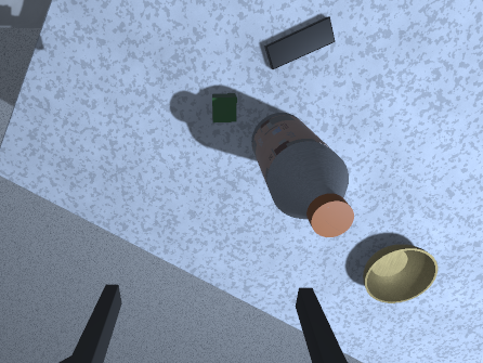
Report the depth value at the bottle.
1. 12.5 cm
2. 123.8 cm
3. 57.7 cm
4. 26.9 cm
4.
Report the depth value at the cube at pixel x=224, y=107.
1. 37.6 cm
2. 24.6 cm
1.
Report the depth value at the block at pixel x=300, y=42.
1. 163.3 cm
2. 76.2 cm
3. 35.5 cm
3.
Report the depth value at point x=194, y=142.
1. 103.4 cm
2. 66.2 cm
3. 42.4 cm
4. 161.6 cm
3.
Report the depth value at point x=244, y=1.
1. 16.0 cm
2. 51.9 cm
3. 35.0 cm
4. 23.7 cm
3.
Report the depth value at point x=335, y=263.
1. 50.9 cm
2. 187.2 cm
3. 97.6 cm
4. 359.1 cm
1.
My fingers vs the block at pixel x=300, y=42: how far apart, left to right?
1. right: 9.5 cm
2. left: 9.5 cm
1.
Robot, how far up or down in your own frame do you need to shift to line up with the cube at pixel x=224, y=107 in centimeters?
Up: 0.8 cm
